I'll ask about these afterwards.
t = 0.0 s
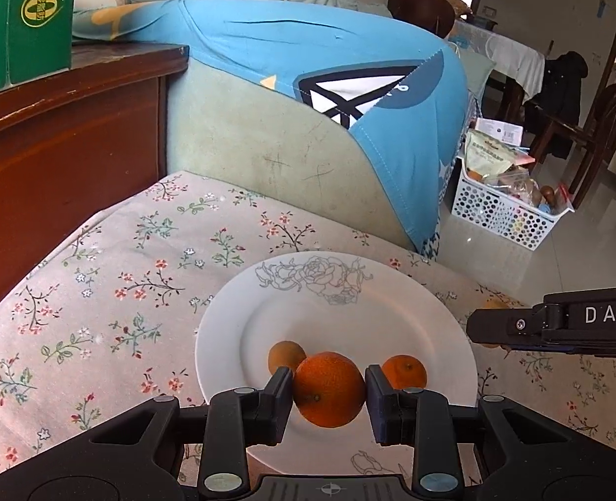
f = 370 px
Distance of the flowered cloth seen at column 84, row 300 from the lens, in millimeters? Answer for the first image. 265
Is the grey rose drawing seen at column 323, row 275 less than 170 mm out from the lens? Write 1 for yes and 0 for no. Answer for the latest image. 0
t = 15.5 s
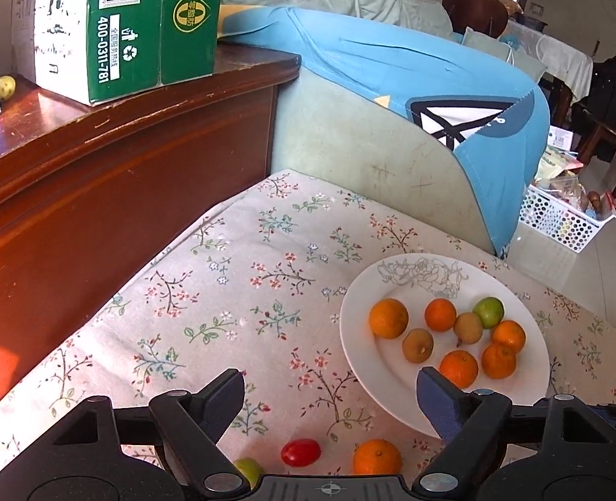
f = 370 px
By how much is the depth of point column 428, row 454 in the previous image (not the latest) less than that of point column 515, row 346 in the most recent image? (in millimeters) 218
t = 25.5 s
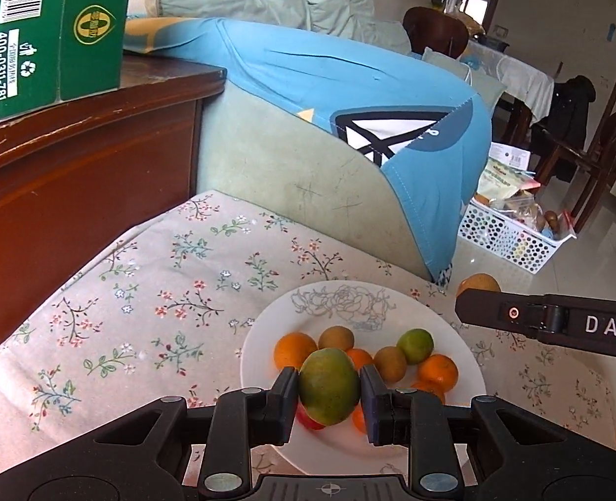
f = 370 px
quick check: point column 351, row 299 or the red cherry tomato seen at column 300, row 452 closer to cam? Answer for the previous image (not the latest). red cherry tomato seen at column 300, row 452
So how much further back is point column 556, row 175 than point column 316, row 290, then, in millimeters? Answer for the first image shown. 1766
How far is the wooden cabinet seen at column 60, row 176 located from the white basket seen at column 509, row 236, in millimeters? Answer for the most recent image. 1259
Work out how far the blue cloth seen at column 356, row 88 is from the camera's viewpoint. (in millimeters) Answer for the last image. 336
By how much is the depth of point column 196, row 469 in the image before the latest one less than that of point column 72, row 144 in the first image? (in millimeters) 222
